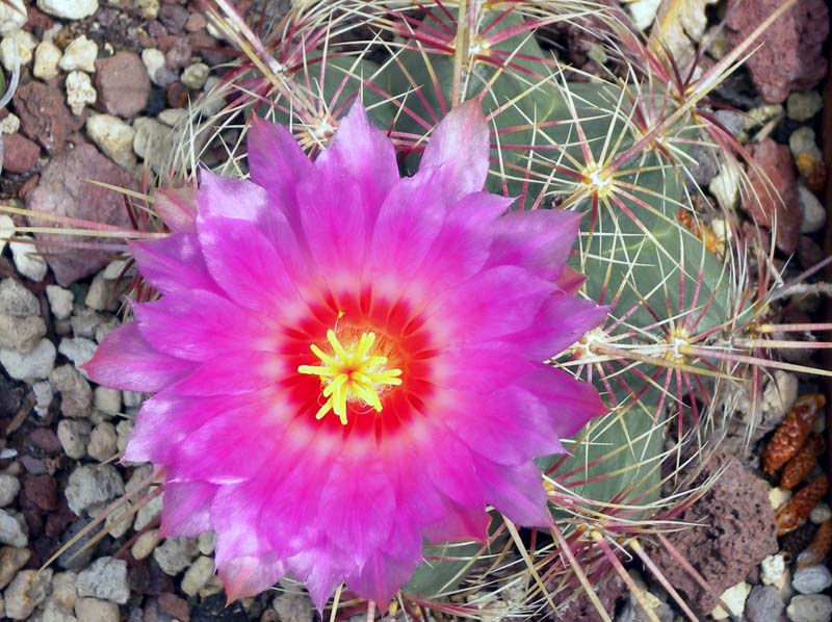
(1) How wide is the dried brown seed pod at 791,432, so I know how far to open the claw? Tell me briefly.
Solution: Something like 5 millimetres.
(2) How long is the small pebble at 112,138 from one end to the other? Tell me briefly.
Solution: Estimated 12 millimetres.
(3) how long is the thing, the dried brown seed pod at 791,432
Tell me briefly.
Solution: It's 17 millimetres long.
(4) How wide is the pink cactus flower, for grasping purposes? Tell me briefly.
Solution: Best guess: 59 millimetres.
